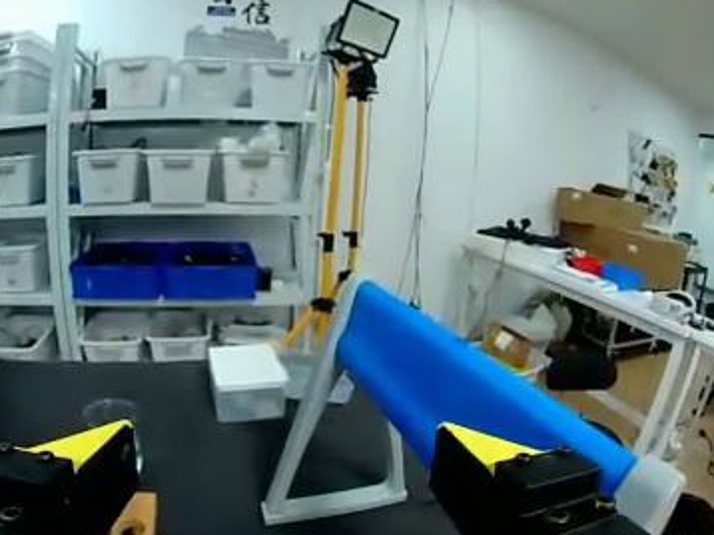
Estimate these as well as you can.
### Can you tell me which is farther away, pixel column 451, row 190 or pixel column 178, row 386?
pixel column 451, row 190

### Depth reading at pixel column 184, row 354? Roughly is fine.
1.8 meters

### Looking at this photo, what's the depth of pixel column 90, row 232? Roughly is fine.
2.0 meters

